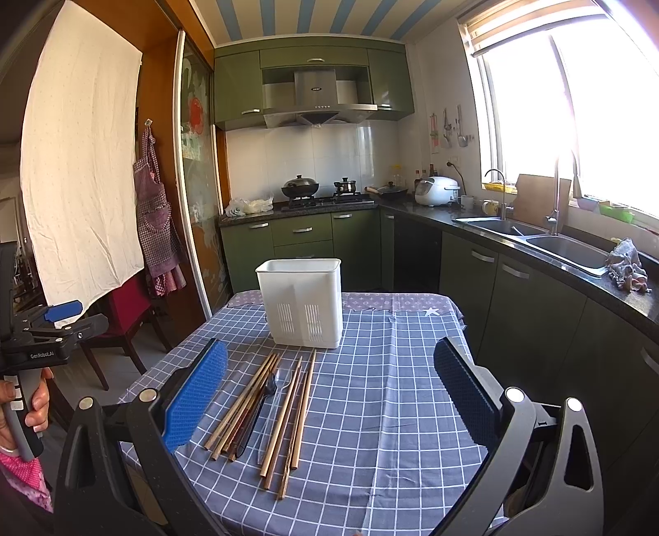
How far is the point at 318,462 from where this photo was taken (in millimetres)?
244

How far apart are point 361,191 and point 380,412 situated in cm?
233.7

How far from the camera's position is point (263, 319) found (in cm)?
58.6

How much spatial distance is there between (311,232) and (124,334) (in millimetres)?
1514

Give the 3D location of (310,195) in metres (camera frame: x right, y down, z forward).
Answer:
(-0.144, -0.653, 2.088)

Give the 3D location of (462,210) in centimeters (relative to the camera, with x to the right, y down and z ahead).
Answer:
(89.5, -41.2, 148.1)

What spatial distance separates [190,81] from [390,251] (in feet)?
6.448

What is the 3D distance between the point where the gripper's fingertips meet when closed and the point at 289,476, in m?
0.229

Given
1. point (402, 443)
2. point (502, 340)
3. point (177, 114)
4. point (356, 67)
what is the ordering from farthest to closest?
point (356, 67)
point (177, 114)
point (502, 340)
point (402, 443)

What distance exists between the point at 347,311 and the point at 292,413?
306 mm

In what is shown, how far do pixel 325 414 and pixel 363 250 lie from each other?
1.836 metres

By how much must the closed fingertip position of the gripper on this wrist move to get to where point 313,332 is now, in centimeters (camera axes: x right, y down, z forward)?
(-2.8, 7.3, 32.6)

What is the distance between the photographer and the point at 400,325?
0.517 meters

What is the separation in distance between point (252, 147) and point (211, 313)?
62.75 inches

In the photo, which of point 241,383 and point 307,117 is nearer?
point 241,383

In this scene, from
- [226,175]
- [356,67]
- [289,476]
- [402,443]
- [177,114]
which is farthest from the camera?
[226,175]

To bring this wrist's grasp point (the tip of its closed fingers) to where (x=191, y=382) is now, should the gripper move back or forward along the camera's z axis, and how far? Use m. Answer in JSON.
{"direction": "back", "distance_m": 0.050}

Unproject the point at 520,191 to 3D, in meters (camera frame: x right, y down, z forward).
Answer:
(1.097, -0.462, 1.083)

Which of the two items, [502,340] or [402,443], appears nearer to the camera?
[402,443]

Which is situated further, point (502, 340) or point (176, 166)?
point (176, 166)

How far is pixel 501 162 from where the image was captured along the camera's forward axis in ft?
4.213

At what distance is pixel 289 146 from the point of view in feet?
7.204

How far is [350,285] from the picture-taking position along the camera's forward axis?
2.198 metres

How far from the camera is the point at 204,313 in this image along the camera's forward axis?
1436mm

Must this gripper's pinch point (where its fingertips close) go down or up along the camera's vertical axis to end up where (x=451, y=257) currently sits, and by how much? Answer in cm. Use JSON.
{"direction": "up", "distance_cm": 10.8}

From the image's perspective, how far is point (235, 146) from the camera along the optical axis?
2.108m

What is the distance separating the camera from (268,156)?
86.32 inches
